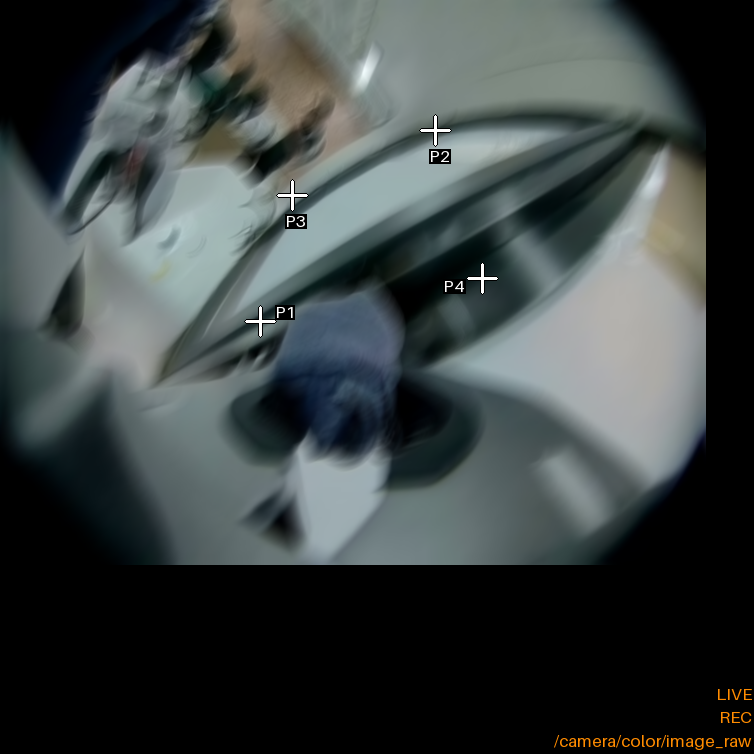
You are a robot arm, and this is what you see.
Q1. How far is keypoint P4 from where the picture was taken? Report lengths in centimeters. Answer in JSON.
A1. {"estimate_cm": 13.3}

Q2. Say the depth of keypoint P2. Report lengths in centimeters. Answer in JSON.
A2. {"estimate_cm": 125.1}

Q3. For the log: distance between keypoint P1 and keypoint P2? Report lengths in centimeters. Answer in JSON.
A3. {"estimate_cm": 208.7}

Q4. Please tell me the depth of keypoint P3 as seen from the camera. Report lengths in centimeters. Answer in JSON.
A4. {"estimate_cm": 229.4}

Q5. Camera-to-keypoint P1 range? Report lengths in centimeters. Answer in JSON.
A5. {"estimate_cm": 24.4}

